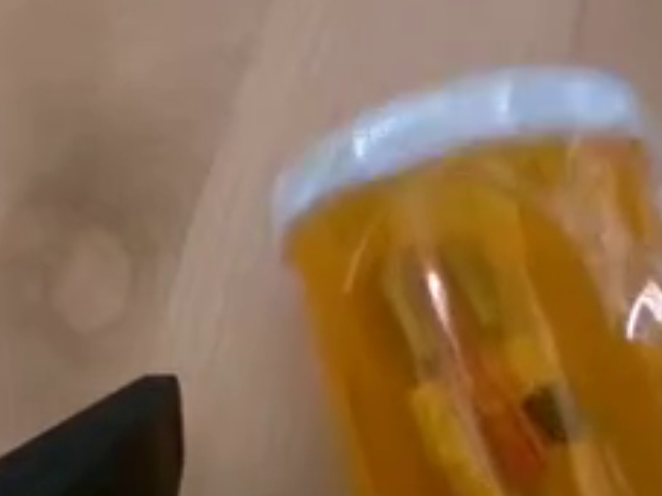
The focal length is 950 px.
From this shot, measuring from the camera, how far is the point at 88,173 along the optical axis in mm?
139

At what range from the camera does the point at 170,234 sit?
13.6 centimetres

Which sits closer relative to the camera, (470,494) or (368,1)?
(470,494)

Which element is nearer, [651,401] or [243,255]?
[651,401]

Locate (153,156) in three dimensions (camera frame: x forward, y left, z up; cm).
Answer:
(14.1, 2.6, 1.3)

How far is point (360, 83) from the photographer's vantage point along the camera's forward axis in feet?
0.484

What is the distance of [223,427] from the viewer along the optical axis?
0.410 ft

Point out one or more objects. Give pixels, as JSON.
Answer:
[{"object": "white cap", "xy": [470, 121]}]

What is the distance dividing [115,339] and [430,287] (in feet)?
0.163

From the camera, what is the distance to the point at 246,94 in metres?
0.146

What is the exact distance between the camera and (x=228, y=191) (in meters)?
0.139

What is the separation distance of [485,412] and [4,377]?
0.066 metres

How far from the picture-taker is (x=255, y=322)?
131 millimetres

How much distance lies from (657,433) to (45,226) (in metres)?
0.086

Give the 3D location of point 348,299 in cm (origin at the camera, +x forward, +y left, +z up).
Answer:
(10.5, -0.2, -0.6)

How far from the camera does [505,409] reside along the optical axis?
96mm

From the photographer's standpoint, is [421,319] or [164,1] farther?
[164,1]

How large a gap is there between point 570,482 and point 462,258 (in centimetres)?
2.5
